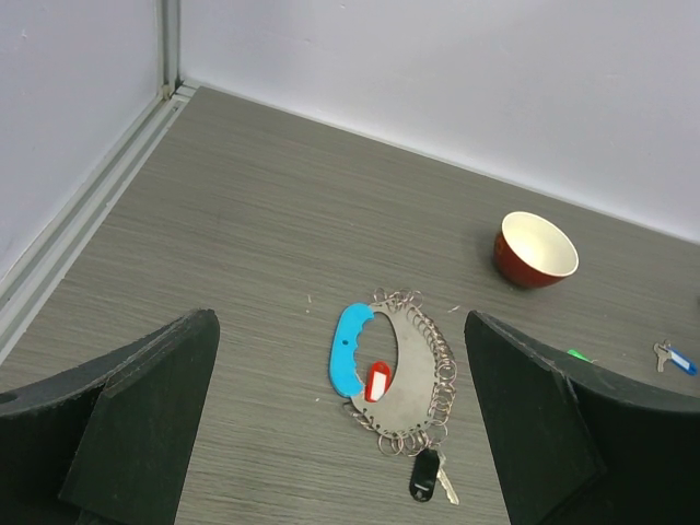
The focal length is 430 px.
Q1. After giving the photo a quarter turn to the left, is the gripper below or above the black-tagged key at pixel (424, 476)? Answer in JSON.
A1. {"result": "below"}

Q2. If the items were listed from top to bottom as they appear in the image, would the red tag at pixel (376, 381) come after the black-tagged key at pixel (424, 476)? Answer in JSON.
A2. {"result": "no"}

